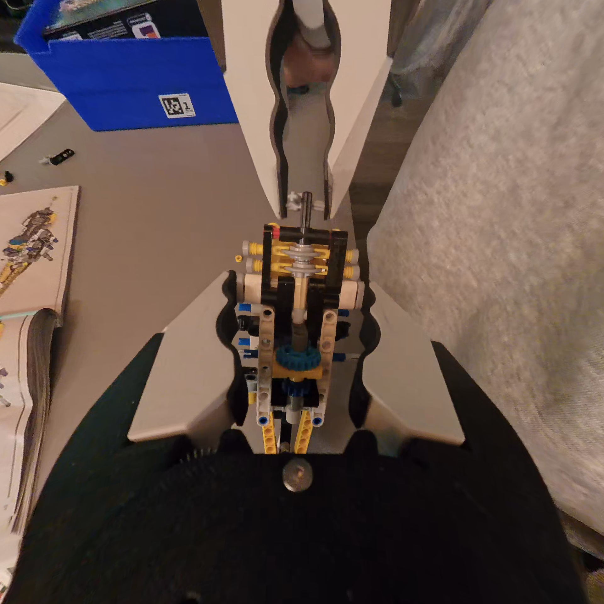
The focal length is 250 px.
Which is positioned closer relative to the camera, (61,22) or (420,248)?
(420,248)

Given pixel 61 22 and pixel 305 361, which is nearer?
pixel 305 361

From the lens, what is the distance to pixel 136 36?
0.320 m

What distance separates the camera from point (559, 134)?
0.427ft

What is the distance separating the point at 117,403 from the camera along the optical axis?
68mm

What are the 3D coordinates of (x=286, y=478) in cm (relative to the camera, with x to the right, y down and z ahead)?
(-0.3, 3.5, 5.0)

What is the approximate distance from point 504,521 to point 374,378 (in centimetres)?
3.7

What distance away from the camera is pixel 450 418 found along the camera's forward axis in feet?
0.211

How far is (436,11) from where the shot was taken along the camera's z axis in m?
0.189

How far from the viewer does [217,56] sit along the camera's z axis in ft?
0.355

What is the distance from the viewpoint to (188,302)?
268 mm

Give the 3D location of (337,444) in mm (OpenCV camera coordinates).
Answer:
(31, 123, 219)

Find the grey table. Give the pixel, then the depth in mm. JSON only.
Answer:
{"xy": [147, 229], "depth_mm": 305}

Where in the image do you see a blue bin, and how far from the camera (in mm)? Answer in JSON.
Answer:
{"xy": [131, 81], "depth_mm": 323}

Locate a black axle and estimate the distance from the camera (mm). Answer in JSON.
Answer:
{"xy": [306, 209], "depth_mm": 124}

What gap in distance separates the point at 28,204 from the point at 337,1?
1.340 ft

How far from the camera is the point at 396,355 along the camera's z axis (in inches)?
3.26

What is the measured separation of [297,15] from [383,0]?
53 millimetres

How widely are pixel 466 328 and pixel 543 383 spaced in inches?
2.06

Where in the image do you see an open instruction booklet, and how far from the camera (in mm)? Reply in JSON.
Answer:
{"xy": [29, 261], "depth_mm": 277}

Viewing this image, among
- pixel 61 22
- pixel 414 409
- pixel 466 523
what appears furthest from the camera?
pixel 61 22
